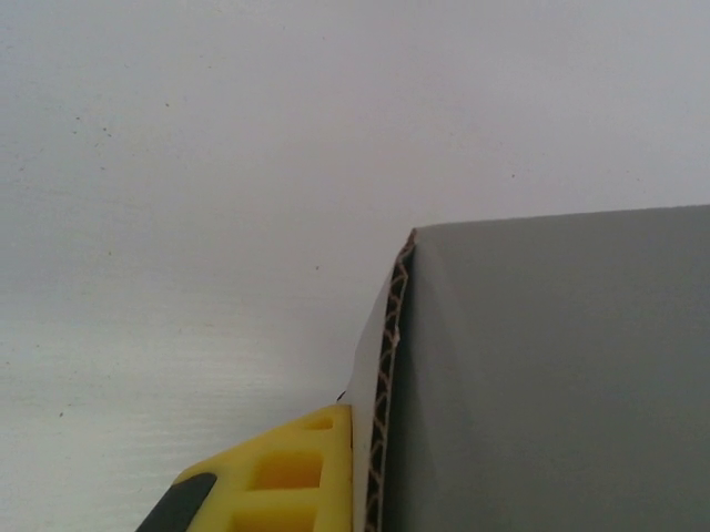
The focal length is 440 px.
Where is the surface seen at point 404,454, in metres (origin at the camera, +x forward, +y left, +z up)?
(0.066, -0.008, -0.029)

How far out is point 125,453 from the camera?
161 mm

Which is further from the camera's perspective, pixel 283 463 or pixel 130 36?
pixel 130 36

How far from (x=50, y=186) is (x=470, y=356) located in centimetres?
17.1

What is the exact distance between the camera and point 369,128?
8.53 inches

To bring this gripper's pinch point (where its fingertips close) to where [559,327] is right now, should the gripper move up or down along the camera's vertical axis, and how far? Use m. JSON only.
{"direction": "up", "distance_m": 0.025}

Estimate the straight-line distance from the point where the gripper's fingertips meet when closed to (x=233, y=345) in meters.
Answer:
0.100

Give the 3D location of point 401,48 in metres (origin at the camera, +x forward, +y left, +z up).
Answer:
(0.230, -0.026, 0.116)

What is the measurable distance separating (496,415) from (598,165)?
0.865 feet

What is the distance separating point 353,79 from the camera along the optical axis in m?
0.217

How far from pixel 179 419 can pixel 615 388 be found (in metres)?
0.156

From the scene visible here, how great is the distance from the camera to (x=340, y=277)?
0.200m

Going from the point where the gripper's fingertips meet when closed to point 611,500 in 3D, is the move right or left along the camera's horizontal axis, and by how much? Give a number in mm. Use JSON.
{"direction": "right", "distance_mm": 30}

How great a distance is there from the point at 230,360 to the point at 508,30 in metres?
0.246

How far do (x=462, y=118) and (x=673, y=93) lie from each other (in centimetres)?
19.0

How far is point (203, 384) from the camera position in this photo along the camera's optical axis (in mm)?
174

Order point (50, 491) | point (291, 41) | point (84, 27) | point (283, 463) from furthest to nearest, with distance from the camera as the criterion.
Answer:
point (291, 41) > point (84, 27) > point (50, 491) > point (283, 463)

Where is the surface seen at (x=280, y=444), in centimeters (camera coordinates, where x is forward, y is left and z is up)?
(7.2, 1.2, -3.0)

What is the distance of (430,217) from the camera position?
22.2cm

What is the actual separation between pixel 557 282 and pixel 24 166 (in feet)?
0.608

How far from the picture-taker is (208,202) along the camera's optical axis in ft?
0.603

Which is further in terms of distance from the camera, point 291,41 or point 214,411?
point 291,41

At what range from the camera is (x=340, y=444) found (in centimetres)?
7.2

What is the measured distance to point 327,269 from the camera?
0.652 feet

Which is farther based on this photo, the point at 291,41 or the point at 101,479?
the point at 291,41

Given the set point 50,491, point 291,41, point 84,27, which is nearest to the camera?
point 50,491

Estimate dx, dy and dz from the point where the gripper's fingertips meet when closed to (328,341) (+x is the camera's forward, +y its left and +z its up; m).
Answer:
(0.101, 0.012, 0.001)
